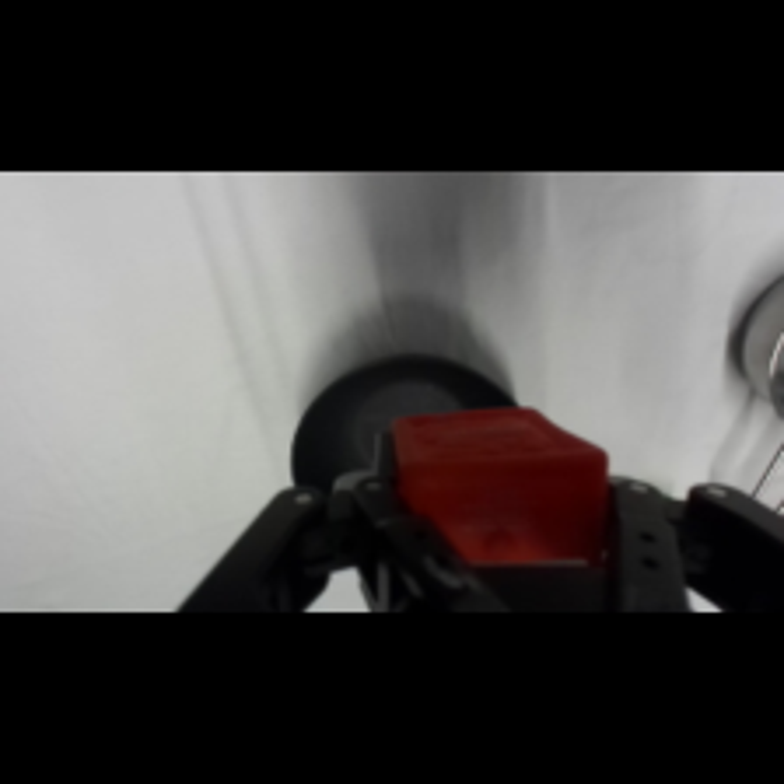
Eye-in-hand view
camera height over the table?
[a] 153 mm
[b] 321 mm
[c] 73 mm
b
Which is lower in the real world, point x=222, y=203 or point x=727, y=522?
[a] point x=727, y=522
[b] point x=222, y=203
b
